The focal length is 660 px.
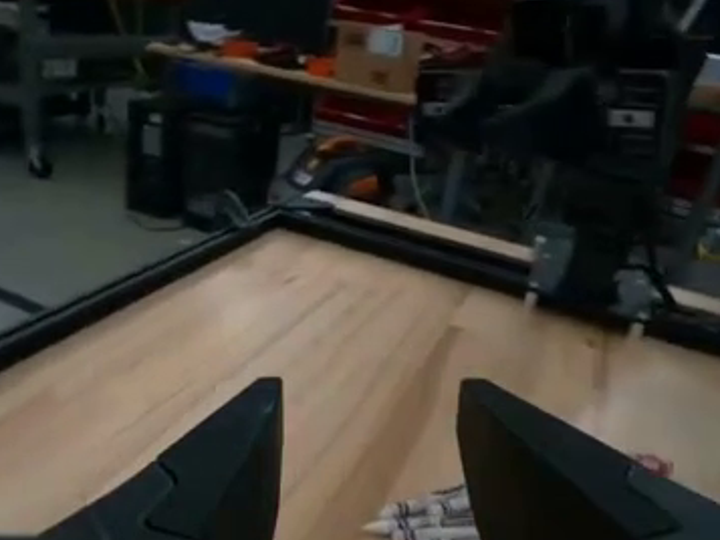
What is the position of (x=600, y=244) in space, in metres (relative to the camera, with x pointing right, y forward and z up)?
(0.241, 0.678, 0.025)

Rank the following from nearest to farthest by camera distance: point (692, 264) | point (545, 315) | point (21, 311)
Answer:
point (545, 315) < point (21, 311) < point (692, 264)

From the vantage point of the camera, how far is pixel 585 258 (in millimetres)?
683

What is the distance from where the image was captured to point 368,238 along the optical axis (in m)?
0.770

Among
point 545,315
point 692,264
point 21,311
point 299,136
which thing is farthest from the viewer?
point 299,136

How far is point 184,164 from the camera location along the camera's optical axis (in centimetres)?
296.4

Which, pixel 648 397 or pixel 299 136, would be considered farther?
pixel 299 136

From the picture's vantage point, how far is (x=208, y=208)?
2991 millimetres

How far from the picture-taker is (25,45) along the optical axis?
320.1 centimetres

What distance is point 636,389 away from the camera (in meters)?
0.569

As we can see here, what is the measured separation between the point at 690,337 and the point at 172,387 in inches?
20.08

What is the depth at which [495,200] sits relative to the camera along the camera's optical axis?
2.943 meters

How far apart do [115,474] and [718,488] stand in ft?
1.309

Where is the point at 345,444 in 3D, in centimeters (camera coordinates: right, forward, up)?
(-1.0, 42.7, -11.5)

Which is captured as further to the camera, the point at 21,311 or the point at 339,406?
the point at 21,311

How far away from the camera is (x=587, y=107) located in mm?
425

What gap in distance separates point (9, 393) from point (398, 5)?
3.762 meters

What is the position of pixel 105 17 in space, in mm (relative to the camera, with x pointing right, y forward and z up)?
(-1491, 3783, 1481)

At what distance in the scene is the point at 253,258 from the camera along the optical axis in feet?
2.271

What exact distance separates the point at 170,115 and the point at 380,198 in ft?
3.798

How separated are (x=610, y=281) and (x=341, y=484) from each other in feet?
1.341

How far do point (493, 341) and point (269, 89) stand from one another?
9.527 ft

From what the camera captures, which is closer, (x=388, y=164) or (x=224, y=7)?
(x=388, y=164)
